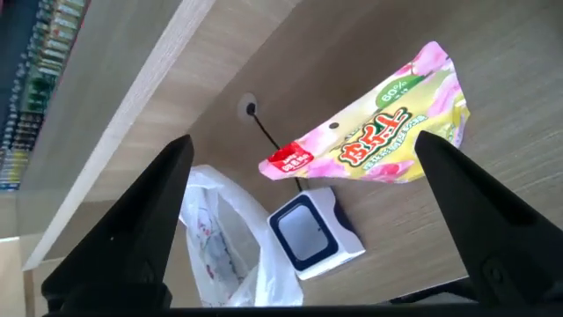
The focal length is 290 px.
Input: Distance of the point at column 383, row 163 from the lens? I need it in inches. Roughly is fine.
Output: 12 in.
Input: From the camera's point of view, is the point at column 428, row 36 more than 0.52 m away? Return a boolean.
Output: False
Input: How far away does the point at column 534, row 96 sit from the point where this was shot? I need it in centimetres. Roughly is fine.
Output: 30 cm.
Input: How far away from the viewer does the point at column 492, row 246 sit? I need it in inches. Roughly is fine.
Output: 3 in.
